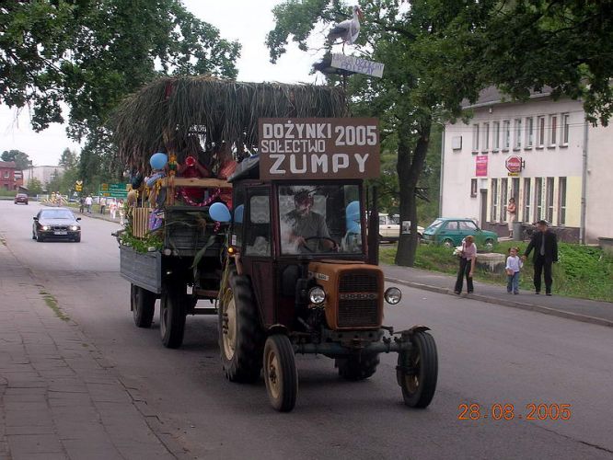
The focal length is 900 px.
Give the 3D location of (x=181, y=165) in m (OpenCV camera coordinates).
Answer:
(-1.78, -0.93, 12.91)

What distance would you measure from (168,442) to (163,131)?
21.4 feet

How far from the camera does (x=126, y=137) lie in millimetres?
13836

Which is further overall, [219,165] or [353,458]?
[219,165]

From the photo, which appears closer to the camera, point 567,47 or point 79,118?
point 567,47

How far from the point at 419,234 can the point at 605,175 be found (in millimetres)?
10135

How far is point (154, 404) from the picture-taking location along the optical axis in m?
8.98

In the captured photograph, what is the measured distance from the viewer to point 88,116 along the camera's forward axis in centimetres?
2577

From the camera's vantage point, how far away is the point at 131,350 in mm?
12695

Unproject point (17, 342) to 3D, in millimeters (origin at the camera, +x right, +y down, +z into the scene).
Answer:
(-3908, 1522, 12195)

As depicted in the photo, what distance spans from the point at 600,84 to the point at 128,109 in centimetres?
1086

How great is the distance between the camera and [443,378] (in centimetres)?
1062

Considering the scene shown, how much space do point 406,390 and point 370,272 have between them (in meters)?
1.27

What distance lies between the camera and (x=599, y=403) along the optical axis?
30.9 feet

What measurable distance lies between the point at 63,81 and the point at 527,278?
1941 centimetres

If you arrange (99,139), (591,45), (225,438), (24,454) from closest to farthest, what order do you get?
(24,454), (225,438), (591,45), (99,139)

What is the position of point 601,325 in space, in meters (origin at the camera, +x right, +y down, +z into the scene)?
(5.70, 1.84, 17.45)

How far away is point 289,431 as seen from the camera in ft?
26.1

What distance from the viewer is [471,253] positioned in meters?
22.3

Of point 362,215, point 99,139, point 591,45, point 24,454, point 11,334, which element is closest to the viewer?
point 24,454

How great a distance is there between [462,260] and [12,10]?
11988mm

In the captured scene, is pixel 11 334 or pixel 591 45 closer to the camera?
pixel 11 334

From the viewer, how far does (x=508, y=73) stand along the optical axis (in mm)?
18453
